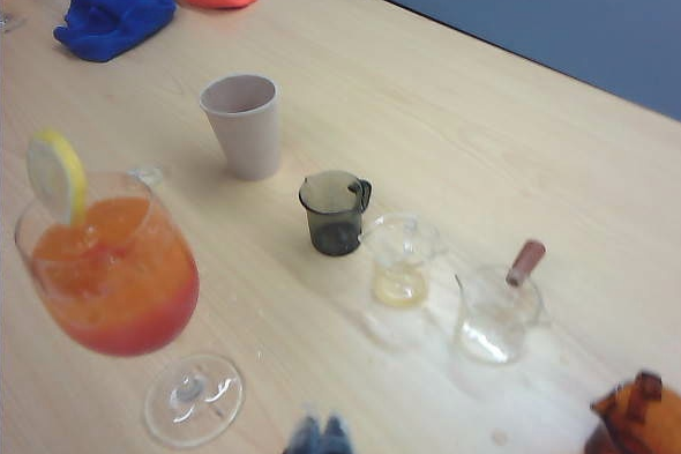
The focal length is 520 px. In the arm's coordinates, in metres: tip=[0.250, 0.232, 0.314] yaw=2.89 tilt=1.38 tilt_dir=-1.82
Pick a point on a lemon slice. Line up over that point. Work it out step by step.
Lemon slice: pixel (57, 175)
Going straight down, the gripper lands: below the image
Error right in the image ≈ -0.148 m
Error up in the image ≈ 0.155 m
Image right, in the arm's axes = (cos(yaw), sin(yaw)) = (cos(2.89), sin(2.89)) = (-0.969, 0.249)
Image up, in the arm's axes = (-sin(yaw), cos(yaw)) = (-0.249, -0.969)
Move = error right × image right + error up × image up = -0.148 × (-0.969, 0.249) + 0.155 × (-0.249, -0.969) = (0.105, -0.187) m
Target = tip + move = (0.250, 0.232) + (0.105, -0.187) = (0.355, 0.045) m
Distance to move = √(0.105² + (-0.187)²) = 0.214 m
Lined up to begin with (within 0.02 m)? 0.214 ≥ 0.02, so no
